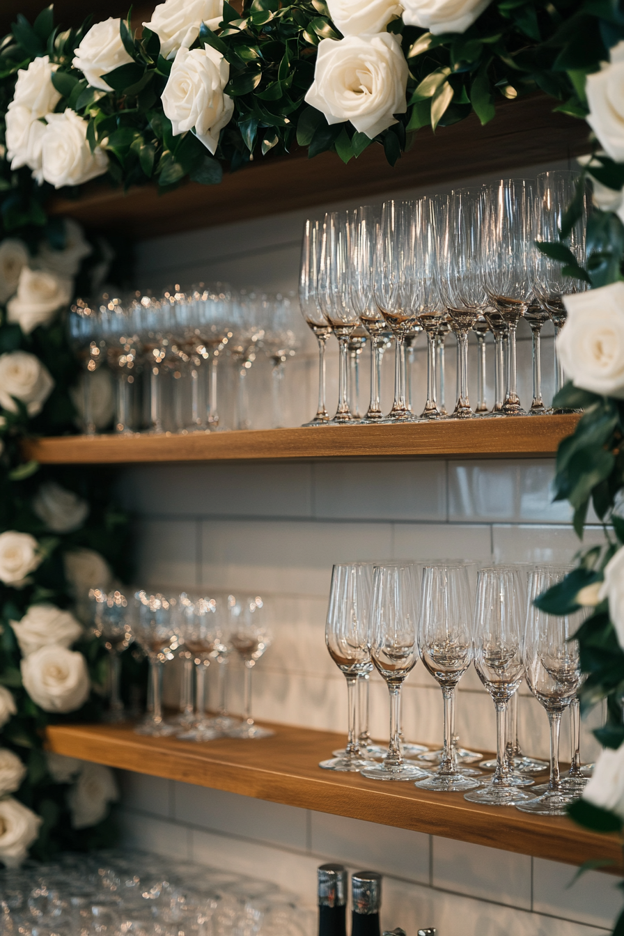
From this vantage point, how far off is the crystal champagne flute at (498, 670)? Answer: 1.40 m
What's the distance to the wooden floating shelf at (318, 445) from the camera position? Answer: 1.51 m
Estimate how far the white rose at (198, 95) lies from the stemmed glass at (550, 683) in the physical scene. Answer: 0.63 m
